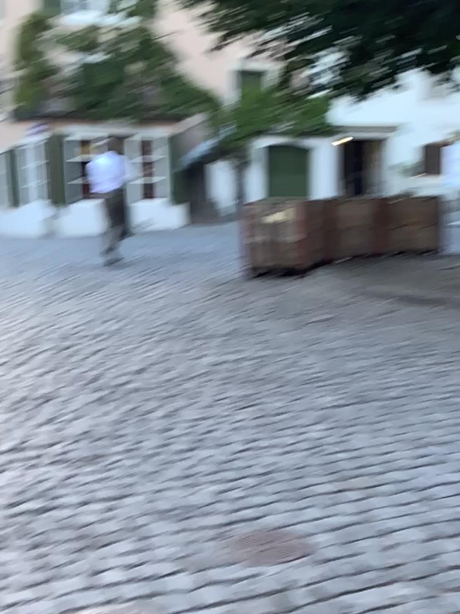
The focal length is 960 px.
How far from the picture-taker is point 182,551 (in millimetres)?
3309

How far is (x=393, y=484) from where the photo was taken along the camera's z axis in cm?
393

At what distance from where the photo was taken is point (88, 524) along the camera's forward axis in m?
3.60

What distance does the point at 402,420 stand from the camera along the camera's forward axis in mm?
4874

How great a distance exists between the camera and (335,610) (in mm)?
2801

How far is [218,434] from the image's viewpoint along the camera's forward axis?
4.79 metres
